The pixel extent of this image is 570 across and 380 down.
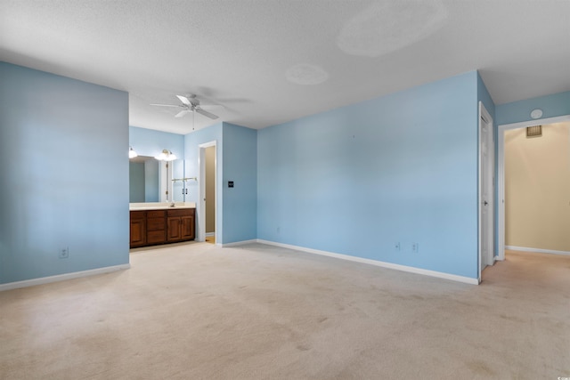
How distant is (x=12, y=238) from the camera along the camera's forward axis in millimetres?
3211

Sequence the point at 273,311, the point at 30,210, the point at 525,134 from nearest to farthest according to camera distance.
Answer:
the point at 273,311
the point at 30,210
the point at 525,134

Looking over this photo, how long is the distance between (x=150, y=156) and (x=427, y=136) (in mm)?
5799

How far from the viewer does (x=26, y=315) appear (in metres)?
2.49

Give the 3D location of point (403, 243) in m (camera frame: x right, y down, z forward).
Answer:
(1.77, 0.80, 3.99)

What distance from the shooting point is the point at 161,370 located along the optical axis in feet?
5.62

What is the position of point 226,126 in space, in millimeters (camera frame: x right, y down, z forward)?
(-1293, -1401, 5941)

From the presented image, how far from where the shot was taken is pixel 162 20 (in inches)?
94.5

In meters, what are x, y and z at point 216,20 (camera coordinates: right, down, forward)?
(-0.61, -1.52, 2.41)

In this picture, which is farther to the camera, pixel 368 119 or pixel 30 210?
pixel 368 119

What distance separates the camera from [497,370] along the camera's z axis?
172 centimetres

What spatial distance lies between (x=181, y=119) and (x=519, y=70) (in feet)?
18.1

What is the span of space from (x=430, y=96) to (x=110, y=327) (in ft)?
15.0

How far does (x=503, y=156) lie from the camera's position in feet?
15.3

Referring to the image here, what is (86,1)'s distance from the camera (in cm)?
215

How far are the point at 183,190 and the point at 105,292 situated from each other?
408cm

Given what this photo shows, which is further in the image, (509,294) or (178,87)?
(178,87)

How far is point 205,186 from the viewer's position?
678 cm

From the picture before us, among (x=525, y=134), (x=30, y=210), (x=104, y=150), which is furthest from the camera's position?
(x=525, y=134)

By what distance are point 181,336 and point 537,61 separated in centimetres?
472

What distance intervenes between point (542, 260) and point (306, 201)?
417cm

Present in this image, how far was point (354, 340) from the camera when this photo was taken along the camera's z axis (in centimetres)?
207

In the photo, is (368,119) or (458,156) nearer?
(458,156)
